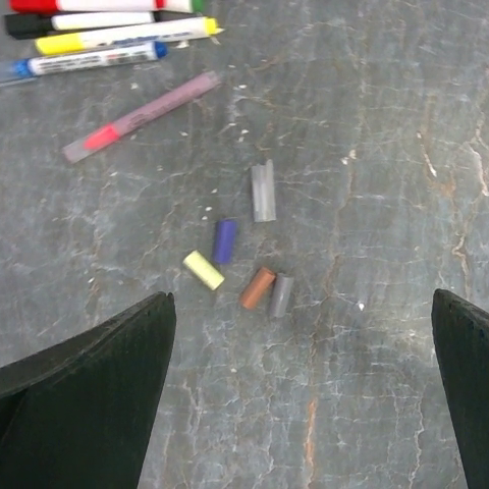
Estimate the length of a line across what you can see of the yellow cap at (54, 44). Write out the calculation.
Physical span ≈ 2.9 cm
Opposite edges: (37, 47), (79, 41)
Span in pixels = √((79 - 37)² + (47 - 41)²) = 42 px
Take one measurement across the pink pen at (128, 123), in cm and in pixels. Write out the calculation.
Physical span ≈ 12.1 cm
Opposite edges: (66, 157), (218, 76)
Span in pixels = √((218 - 66)² + (157 - 76)²) = 172 px
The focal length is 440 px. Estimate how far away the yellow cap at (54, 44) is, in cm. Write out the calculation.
Distance = focal length × physical span / span in pixels = 440 × 2.9 / 42 = 30.4 cm
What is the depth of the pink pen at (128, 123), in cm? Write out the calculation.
Distance = focal length × physical span / span in pixels = 440 × 12.1 / 172 = 31.0 cm
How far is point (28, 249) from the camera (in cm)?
32.0
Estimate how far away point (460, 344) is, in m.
0.120
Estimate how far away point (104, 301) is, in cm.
32.4
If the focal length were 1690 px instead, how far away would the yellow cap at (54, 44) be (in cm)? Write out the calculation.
Distance = focal length × physical span / span in pixels = 1690 × 2.9 / 42 = 116.7 cm
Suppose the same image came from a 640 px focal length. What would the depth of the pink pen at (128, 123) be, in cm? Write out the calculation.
Distance = focal length × physical span / span in pixels = 640 × 12.1 / 172 = 45.0 cm
